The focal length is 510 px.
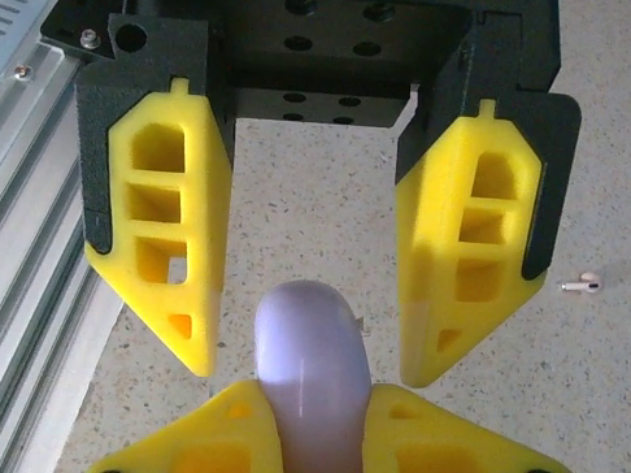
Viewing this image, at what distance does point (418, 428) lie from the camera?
74 mm

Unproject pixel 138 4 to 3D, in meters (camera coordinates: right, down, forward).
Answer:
(-0.039, -0.051, 0.109)

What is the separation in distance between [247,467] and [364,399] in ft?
0.079

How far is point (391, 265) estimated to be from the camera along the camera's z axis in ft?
1.159

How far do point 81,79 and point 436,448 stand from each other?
0.298ft

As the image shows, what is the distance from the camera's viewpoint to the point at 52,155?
1.070 feet

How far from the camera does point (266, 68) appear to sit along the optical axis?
0.129 metres

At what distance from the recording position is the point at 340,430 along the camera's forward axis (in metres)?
0.081

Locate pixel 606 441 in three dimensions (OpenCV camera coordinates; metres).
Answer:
(0.196, 0.138, 0.342)

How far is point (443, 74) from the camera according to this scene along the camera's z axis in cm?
11.7

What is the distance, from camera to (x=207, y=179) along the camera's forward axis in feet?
0.337

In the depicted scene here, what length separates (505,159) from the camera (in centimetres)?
10.6

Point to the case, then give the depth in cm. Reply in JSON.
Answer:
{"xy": [312, 357], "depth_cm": 8.5}

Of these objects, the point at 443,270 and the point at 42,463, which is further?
the point at 42,463

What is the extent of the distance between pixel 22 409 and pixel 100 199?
0.735ft

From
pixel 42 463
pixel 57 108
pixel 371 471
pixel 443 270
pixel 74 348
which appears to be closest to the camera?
pixel 371 471

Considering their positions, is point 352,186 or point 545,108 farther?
point 352,186

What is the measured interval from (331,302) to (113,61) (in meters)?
0.063
